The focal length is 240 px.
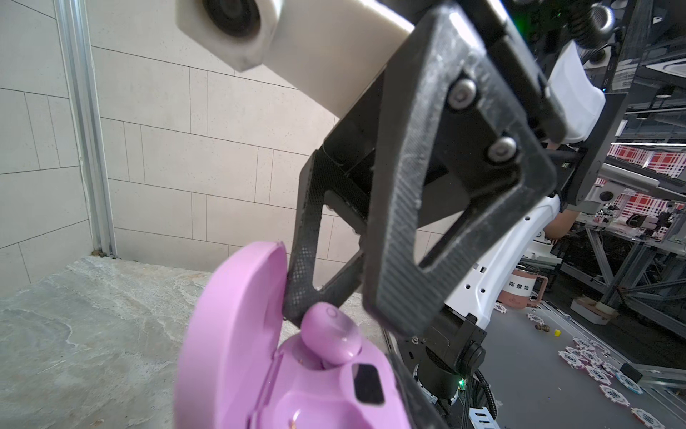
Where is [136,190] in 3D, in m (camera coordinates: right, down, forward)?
(-0.499, -0.082, 0.608)

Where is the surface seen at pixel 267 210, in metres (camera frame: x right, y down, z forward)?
(-0.174, -0.034, 0.633)

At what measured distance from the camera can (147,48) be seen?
0.512m

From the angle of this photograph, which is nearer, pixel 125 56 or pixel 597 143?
pixel 597 143

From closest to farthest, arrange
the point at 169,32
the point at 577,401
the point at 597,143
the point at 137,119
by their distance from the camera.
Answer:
the point at 597,143 < the point at 577,401 < the point at 169,32 < the point at 137,119

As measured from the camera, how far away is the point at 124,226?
0.638m

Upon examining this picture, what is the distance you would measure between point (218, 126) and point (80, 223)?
0.406m

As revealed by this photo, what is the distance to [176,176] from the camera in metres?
0.599

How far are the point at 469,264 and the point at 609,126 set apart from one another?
0.390 m

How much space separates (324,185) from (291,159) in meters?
0.493

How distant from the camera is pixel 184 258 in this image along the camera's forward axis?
2.209 feet

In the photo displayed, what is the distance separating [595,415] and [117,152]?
1.089 metres

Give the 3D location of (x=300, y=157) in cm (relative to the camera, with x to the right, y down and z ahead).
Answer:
(-8.2, -15.4, 59.1)

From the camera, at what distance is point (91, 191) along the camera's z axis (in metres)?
0.586

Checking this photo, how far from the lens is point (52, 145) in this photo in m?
0.500

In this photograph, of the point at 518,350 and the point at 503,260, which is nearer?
the point at 503,260

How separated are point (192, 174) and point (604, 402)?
3.159 feet

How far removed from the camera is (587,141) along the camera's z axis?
30.9 cm

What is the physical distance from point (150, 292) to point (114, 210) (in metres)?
0.267

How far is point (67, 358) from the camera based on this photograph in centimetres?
36.1

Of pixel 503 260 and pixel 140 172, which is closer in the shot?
pixel 503 260

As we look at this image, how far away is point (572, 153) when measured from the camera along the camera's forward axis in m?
0.317

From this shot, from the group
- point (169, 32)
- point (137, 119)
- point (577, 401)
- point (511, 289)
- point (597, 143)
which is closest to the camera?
point (597, 143)
